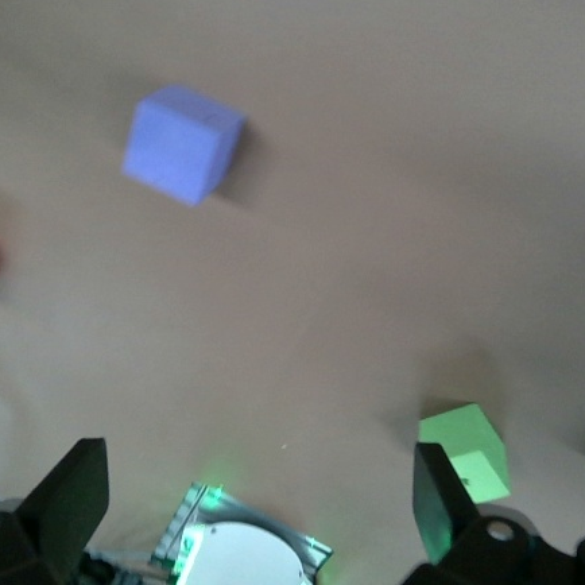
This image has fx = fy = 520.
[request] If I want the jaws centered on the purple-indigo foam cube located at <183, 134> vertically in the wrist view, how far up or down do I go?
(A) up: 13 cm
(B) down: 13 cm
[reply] A
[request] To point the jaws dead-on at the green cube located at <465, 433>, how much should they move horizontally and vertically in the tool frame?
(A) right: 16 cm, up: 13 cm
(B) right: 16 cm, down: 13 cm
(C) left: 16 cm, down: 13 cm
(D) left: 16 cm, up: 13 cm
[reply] B
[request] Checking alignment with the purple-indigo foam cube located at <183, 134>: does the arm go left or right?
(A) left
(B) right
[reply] A
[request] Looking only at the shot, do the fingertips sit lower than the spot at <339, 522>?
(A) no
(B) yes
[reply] A
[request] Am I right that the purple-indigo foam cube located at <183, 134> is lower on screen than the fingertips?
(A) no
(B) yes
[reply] A
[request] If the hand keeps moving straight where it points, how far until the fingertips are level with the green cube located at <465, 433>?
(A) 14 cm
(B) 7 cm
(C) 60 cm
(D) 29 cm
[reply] D
